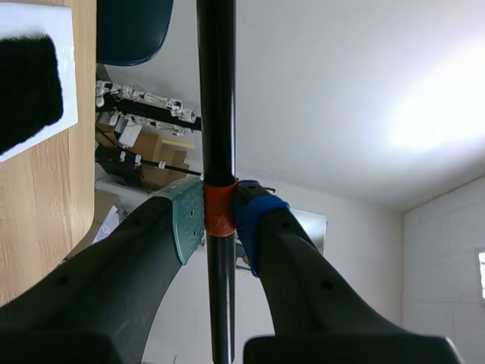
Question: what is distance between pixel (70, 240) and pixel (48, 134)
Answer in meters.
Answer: Around 0.309m.

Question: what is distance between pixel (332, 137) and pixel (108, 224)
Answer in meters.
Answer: Around 1.506m.

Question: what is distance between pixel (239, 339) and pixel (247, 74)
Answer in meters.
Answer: Around 1.795m.

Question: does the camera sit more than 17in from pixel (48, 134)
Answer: No.

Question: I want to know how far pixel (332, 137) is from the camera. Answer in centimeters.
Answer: The camera is 181.5cm from pixel (332, 137).

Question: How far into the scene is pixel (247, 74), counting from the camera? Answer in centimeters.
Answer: Its depth is about 148.6cm.

